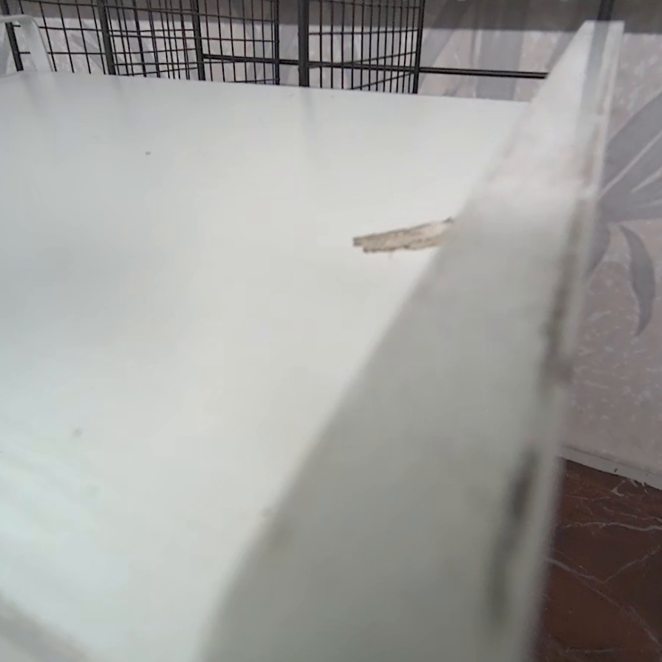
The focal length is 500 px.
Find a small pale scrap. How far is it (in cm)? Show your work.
Position in the image: (411, 238)
Opposite edges: (361, 248), (446, 231)
Span in pixels = √((446 - 361)² + (248 - 231)²) = 87 px
True span ≈ 1.7 cm
Depth = focal length · true span / span in pixels = 500 · 1.7 / 87 = 9.8 cm
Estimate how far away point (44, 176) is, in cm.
13.3
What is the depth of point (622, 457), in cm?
51.4
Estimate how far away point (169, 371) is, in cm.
6.4
